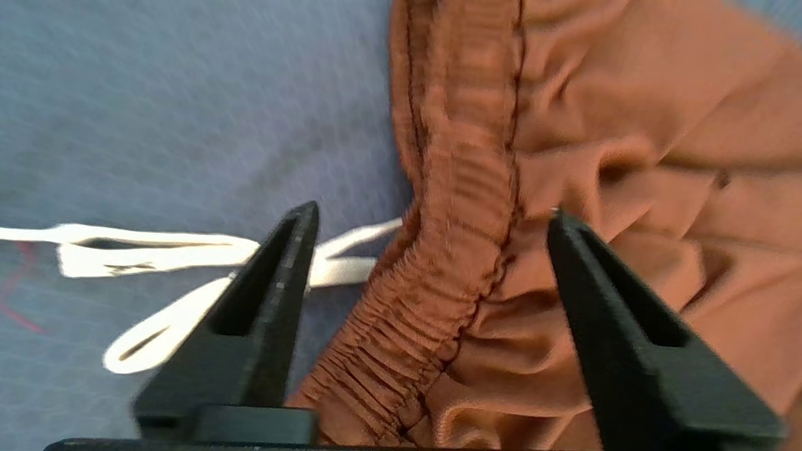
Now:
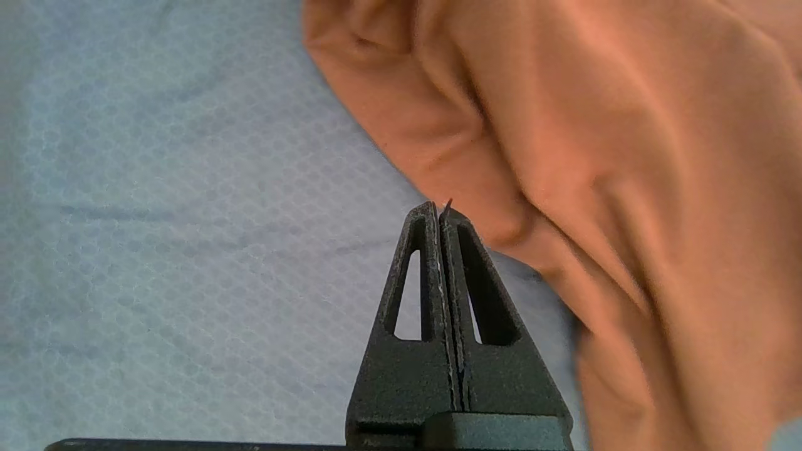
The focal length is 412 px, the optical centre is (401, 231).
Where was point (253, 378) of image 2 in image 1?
out of view
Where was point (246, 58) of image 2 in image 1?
out of view
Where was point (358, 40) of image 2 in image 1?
out of view
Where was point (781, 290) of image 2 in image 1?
out of view
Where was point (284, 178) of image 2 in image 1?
out of view
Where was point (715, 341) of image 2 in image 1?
out of view
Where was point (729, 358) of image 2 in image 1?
out of view
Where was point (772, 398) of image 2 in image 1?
out of view
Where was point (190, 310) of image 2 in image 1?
out of view
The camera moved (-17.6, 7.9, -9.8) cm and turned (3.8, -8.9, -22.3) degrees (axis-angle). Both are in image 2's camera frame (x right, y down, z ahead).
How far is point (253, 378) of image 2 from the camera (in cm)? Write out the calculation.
In image 1: out of view, so can't triangulate
Depth ≈ 20.9 cm
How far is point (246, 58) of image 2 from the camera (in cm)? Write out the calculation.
In image 1: out of view, so can't triangulate
Depth ≈ 21.4 cm
